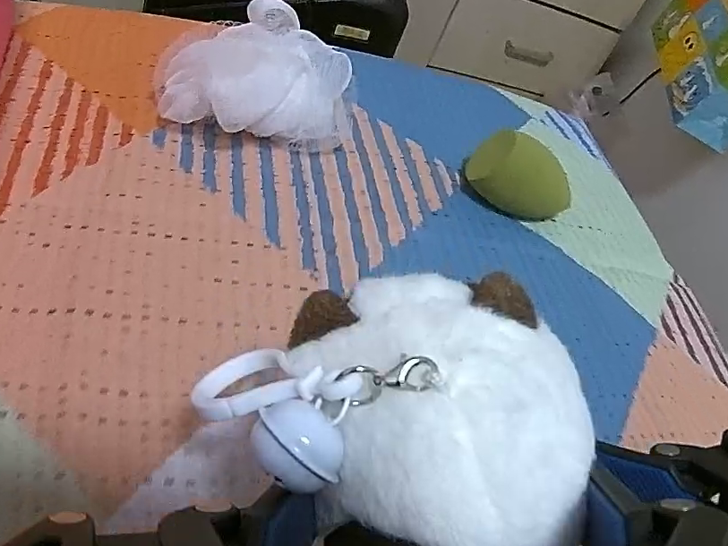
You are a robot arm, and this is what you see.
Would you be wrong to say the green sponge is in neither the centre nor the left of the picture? no
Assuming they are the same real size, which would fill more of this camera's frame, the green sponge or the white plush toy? the white plush toy
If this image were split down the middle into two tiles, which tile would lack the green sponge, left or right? left
